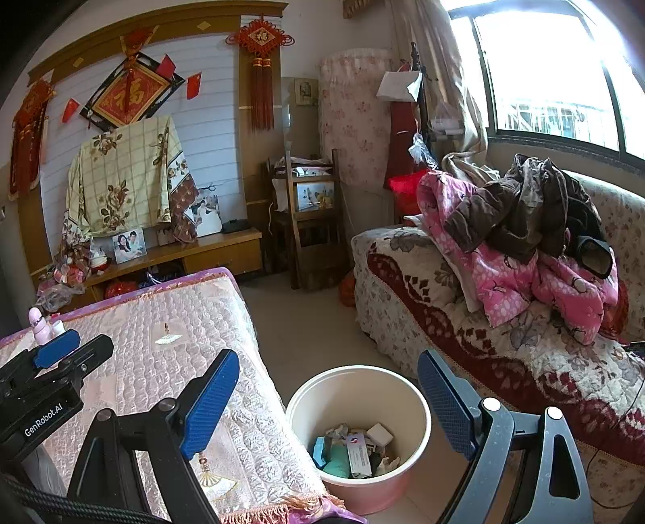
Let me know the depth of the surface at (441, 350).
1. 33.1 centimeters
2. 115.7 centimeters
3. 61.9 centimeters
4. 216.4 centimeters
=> 3
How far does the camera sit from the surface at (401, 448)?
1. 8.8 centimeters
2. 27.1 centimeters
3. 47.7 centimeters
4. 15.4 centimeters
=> 3
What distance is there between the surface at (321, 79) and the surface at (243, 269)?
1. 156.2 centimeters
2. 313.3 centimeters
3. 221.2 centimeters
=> 1
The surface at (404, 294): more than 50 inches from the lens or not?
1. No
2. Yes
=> 1
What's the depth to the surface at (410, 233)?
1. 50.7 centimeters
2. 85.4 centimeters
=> 2
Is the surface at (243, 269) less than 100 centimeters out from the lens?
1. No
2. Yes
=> 1
